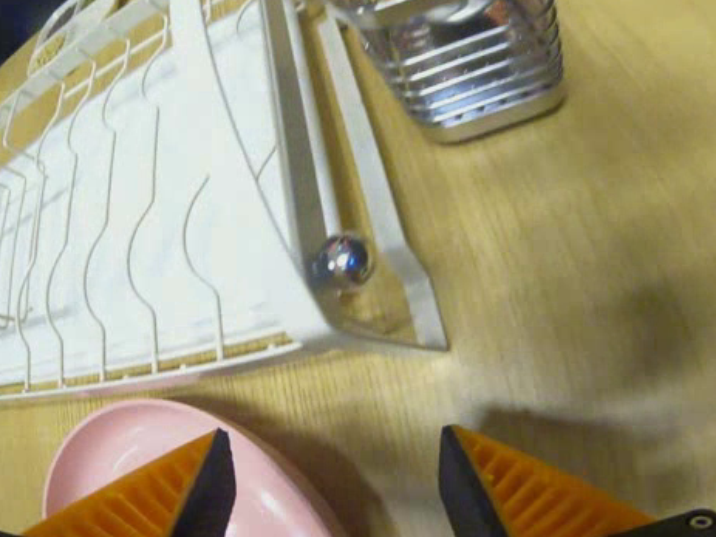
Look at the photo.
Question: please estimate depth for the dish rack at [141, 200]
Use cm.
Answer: About 29.1 centimetres

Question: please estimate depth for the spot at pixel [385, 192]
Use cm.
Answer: About 21.1 centimetres

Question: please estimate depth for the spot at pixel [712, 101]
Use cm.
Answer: About 16.2 centimetres

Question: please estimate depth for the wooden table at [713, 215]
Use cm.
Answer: About 15.4 centimetres

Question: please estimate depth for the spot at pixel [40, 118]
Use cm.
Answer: About 41.6 centimetres

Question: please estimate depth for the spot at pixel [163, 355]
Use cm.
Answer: About 25.0 centimetres

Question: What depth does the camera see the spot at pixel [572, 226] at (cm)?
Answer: About 17.7 centimetres

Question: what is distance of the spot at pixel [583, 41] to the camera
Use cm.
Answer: About 19.5 centimetres

